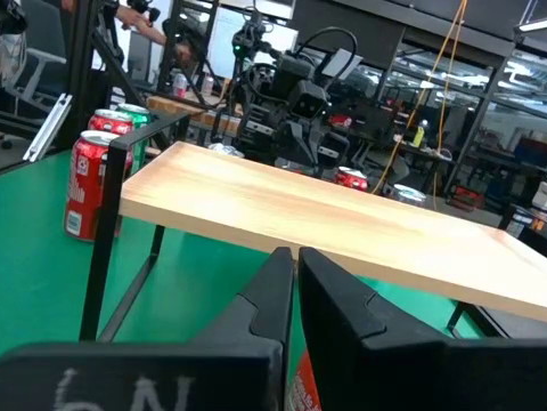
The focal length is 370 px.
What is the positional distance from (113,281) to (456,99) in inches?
93.31

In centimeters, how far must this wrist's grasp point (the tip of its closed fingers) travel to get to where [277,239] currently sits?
10.4

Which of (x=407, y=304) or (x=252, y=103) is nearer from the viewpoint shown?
(x=407, y=304)

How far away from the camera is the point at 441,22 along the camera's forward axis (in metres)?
2.06

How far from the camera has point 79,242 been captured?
15.35 inches

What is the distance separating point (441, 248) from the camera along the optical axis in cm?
26.5

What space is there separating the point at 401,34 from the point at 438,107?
49.1 centimetres

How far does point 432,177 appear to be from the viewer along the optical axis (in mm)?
2052

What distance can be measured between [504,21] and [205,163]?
7.865 ft

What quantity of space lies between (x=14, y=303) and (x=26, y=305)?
0.01 m

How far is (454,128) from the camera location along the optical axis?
2.29 meters

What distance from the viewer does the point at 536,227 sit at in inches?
65.95

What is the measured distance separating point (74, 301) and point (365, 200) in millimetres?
268

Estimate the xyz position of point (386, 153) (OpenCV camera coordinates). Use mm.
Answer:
(616, -283, 2030)

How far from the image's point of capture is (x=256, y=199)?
0.25m

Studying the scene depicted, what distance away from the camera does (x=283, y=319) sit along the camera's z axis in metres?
0.07

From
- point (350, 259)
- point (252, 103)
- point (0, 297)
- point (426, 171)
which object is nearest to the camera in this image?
point (350, 259)

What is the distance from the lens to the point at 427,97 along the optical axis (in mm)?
2233

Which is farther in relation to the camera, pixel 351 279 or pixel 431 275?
pixel 431 275

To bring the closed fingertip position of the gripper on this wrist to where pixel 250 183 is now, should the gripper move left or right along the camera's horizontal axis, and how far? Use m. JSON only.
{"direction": "left", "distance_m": 0.025}

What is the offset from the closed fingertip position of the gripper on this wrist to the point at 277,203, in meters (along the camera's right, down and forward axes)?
(-0.005, -0.019, 0.147)

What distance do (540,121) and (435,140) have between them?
615mm

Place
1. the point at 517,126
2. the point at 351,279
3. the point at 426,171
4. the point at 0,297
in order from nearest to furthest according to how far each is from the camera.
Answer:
the point at 351,279
the point at 0,297
the point at 426,171
the point at 517,126

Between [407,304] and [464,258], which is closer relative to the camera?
[464,258]

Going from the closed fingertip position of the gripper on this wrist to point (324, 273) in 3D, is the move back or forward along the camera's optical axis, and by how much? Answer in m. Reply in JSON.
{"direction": "back", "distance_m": 0.024}

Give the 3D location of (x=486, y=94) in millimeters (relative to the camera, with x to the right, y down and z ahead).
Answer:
(1255, -657, 2200)

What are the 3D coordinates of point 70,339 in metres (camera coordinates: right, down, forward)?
(-0.156, 0.103, 0.279)
